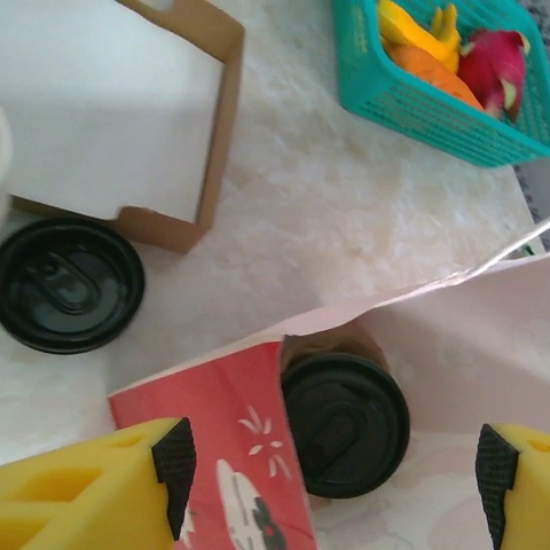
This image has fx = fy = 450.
If the image were rotated by four quarter turns, would the loose black lid sit on the right or left?
Answer:
left
Which side of the gripper, from the camera's view, would a correct description put the loose black lid on, right or left?
Answer:
left
